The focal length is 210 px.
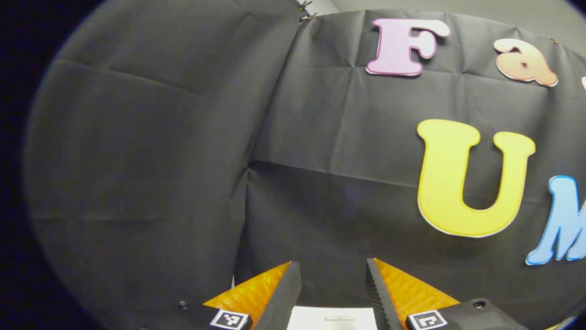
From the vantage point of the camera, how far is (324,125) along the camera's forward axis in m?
0.462

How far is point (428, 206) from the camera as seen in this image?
0.305 meters

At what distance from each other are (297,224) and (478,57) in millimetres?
619

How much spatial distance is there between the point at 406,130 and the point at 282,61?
15.68 inches

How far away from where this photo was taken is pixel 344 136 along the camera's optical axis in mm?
434

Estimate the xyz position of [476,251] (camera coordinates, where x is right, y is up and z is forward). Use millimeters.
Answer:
(318, -182, 233)

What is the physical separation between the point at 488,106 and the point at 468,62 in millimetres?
129

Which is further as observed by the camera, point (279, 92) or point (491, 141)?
point (279, 92)

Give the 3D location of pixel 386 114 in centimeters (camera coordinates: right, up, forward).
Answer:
(18.9, 12.1, 38.5)

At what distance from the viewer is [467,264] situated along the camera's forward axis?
0.238 meters

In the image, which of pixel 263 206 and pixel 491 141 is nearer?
pixel 491 141

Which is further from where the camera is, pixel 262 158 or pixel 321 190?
pixel 262 158

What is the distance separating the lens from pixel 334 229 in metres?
0.413

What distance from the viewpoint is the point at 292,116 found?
508mm

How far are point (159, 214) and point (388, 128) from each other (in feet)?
1.706

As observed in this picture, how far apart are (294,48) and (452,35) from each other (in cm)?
43.4

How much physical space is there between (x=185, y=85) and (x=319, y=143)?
33.1 cm

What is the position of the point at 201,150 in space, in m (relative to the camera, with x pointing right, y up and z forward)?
(-0.200, 0.035, 0.420)

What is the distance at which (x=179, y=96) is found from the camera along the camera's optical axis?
356mm

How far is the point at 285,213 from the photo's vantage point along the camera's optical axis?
0.484 m

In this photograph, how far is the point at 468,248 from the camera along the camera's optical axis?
0.246 meters
